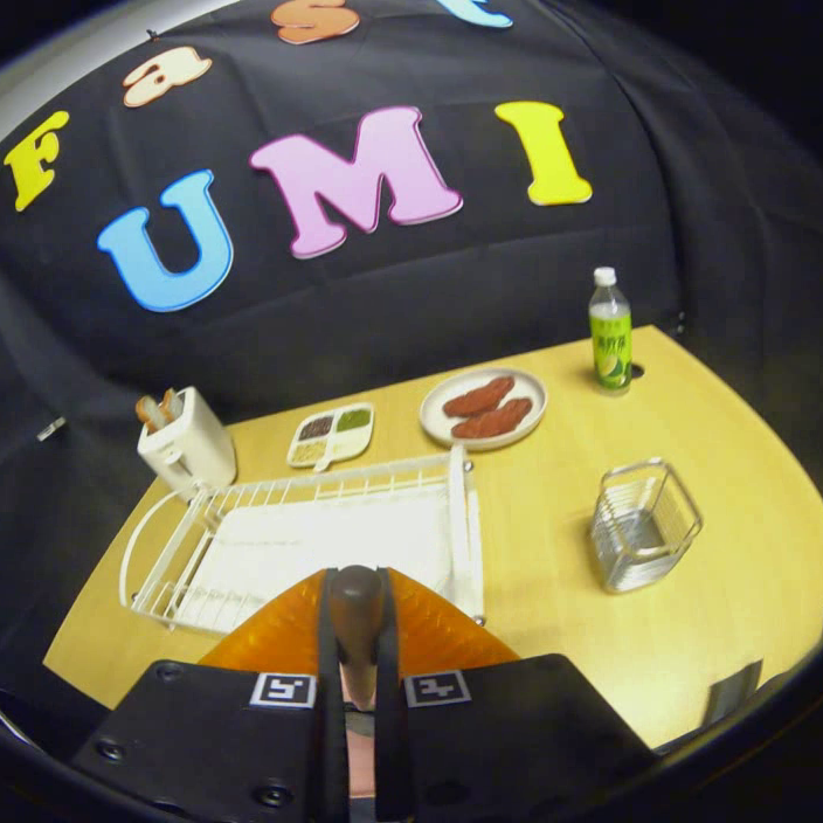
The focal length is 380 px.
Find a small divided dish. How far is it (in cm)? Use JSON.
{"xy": [331, 435], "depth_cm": 67.2}
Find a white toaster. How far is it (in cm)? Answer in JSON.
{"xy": [186, 443], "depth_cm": 59.3}
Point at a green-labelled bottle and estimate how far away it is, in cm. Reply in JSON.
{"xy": [610, 332], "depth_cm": 43.5}
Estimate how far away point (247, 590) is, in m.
0.43
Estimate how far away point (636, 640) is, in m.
0.20
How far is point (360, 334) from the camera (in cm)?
78.2
